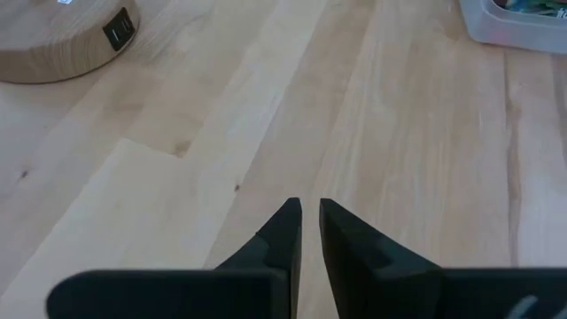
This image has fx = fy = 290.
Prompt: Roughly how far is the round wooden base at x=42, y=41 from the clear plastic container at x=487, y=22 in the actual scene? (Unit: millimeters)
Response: 367mm

